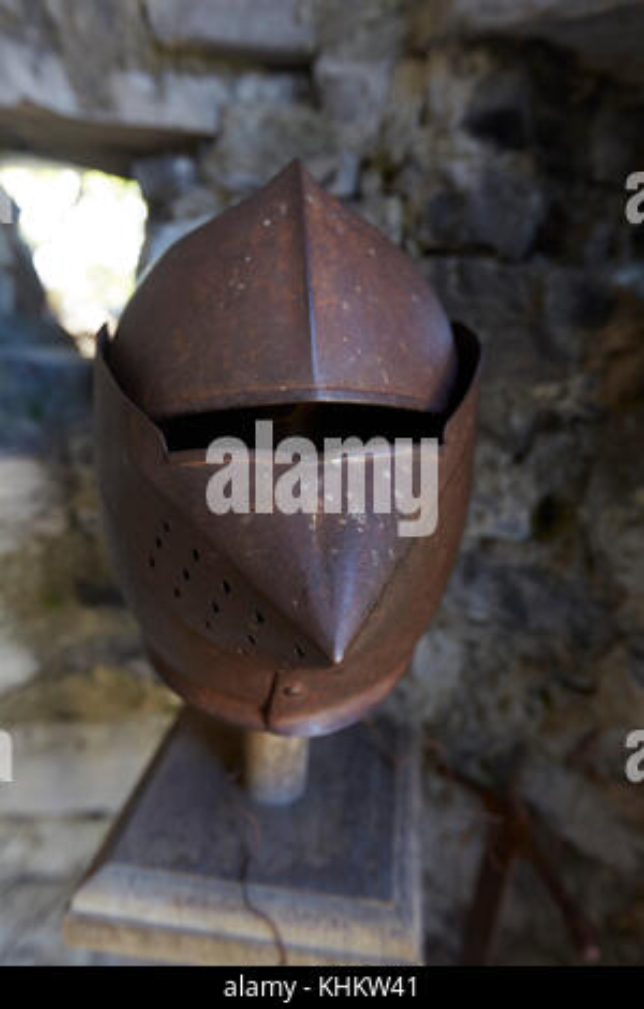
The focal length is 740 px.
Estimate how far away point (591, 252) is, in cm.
60.1
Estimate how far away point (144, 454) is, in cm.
36.6
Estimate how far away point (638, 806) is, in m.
0.587
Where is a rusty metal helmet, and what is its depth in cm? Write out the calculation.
Pixel: (297, 370)
Edge pixels: (271, 730), (293, 164)
Size in pixels = √((293 - 271)² + (730 - 164)²) = 566 px
True size ≈ 29.0 cm
Distance from the camera = focal length × true size / size in pixels = 740 × 29.0 / 566 = 37.9 cm
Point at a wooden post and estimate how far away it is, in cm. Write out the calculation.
Pixel: (275, 767)
Edge pixels: (269, 733), (282, 803)
Size in pixels = √((282 - 269)² + (803 - 733)²) = 71 px
True size ≈ 5.1 cm
Distance from the camera = focal length × true size / size in pixels = 740 × 5.1 / 71 = 53.2 cm
